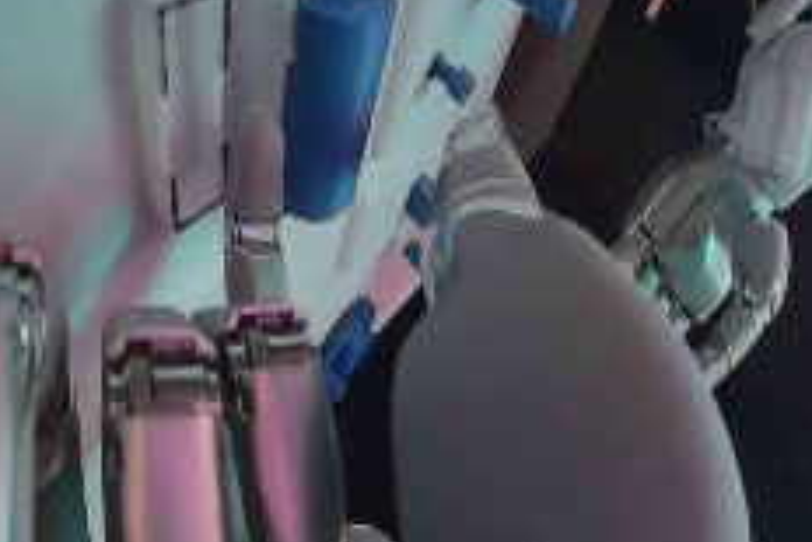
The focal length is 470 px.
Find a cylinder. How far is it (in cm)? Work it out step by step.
Pixel: (337, 78)
Opposite edges: (284, 81), (374, 94)
Size in pixels = √((374 − 284)² + (94 − 81)²) = 91 px
Actual size ≈ 2.4 cm
Depth = focal length × actual size / size in pixels = 470 × 2.4 / 91 = 12.4 cm
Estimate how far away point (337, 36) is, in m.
0.106
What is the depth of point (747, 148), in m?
0.237
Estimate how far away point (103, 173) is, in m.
0.106
